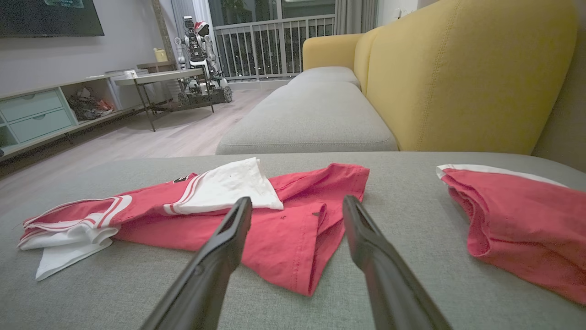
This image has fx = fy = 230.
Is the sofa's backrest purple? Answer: No, the backrest is yellow.
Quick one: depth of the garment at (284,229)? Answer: 9.2in
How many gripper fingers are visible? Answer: There are two gripper fingers visible.
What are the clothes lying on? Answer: They are lying on a grey sofa seat.
